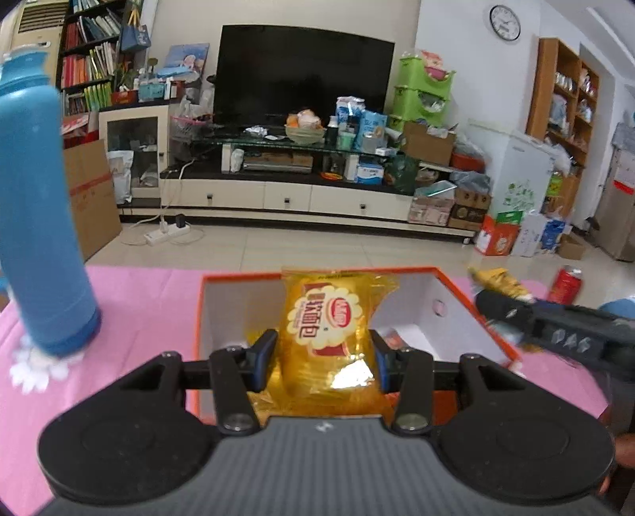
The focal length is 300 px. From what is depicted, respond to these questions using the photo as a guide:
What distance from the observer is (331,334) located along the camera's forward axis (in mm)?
129

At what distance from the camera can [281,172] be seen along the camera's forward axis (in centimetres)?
148.3

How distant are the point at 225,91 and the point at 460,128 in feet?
5.34

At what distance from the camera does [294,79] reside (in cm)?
143.9

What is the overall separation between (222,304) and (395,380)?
0.24m

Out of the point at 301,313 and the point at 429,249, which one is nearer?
the point at 301,313

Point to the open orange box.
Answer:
[472, 302]

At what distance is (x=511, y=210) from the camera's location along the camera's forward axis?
5.416 feet

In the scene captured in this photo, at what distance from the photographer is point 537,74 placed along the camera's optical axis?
1671 mm

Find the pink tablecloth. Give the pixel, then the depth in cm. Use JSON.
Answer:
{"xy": [139, 302], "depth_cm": 36.5}

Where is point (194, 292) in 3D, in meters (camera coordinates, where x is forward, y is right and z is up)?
(0.409, -0.198, -0.043)

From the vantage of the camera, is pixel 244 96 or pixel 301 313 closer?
pixel 301 313

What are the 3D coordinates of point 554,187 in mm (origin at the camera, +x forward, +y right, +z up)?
(1687, 1722, 580)

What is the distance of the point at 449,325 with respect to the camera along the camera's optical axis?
333 millimetres

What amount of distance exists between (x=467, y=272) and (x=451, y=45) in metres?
1.69

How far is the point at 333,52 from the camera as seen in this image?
136.2cm

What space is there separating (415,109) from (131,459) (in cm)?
196.4

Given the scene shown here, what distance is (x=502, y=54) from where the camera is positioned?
64.05 inches

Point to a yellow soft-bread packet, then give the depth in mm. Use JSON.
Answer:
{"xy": [327, 318], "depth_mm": 135}

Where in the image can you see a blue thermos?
(39, 222)
